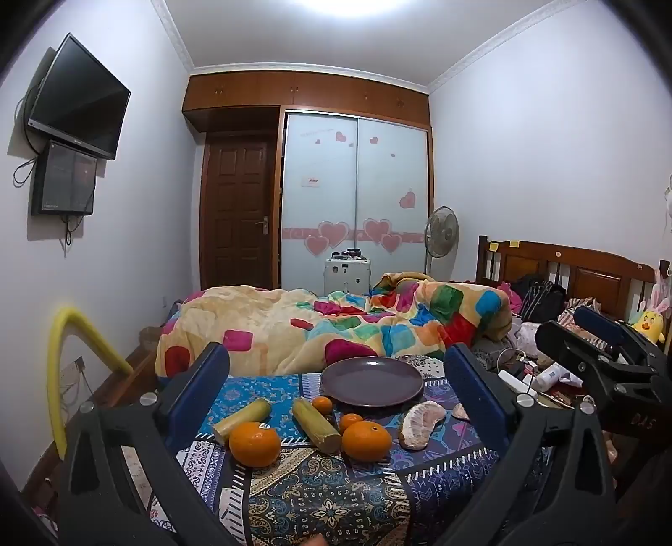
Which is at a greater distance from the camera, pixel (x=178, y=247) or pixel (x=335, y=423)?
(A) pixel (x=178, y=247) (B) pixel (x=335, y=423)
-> (A) pixel (x=178, y=247)
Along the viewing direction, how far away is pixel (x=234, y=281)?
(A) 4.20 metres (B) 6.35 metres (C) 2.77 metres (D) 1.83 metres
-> (C) 2.77 metres
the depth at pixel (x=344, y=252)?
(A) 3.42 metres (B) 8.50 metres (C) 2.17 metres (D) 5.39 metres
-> (C) 2.17 metres
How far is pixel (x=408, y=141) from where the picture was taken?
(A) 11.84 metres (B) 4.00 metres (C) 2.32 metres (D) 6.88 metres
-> (C) 2.32 metres
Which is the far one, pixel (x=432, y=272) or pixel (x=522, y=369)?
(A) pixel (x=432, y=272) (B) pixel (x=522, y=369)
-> (A) pixel (x=432, y=272)
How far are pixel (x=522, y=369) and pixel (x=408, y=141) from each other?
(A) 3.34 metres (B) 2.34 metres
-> (B) 2.34 metres
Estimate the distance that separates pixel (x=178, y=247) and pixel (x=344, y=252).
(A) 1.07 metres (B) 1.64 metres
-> (B) 1.64 metres
